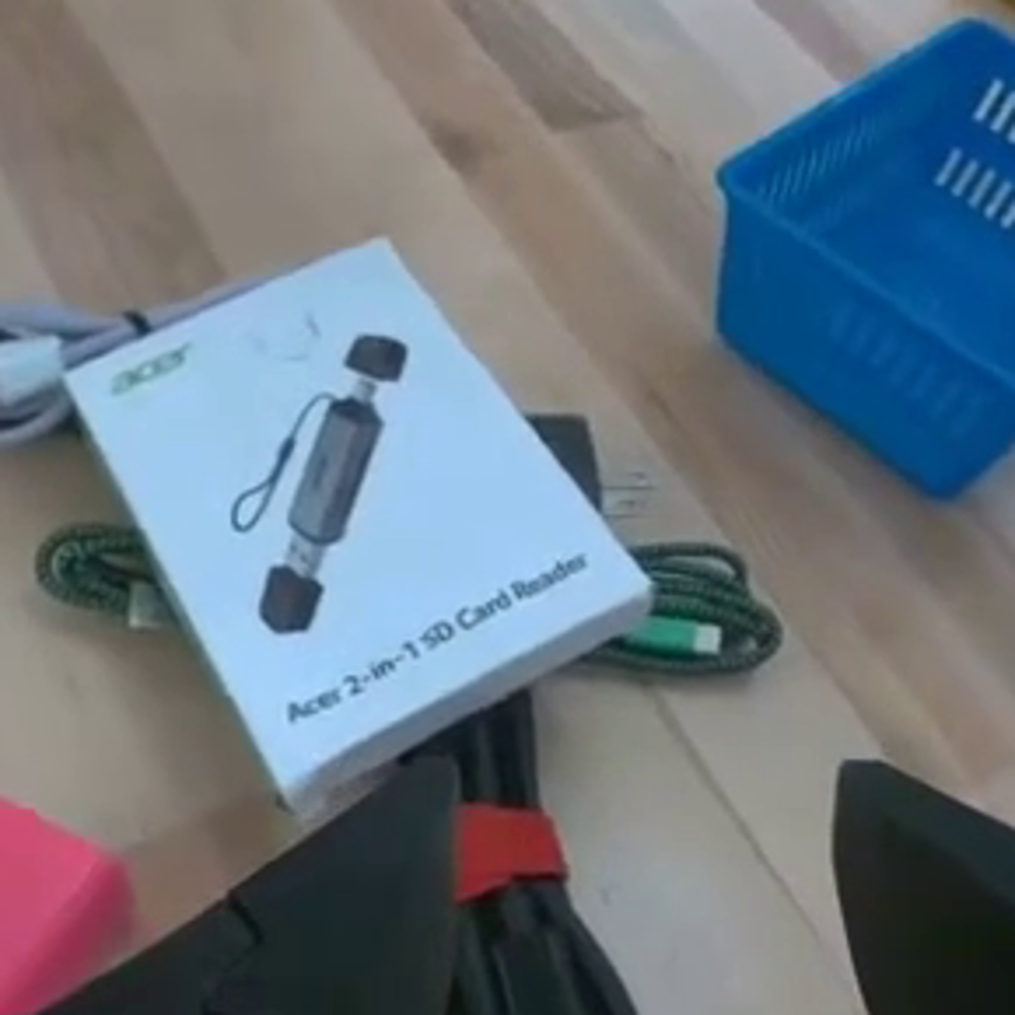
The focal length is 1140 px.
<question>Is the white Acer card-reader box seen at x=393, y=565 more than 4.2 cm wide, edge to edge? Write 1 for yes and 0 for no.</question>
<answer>1</answer>
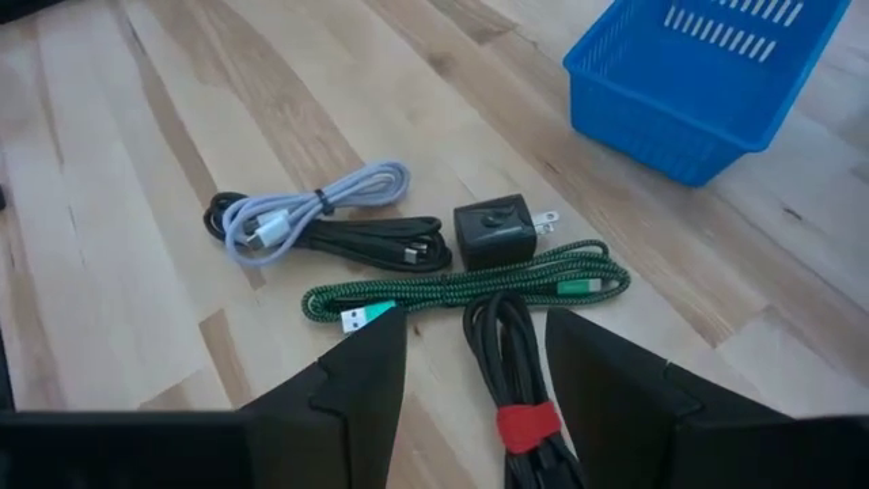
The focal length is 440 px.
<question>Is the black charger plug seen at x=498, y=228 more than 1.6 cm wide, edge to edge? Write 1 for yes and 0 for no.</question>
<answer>1</answer>
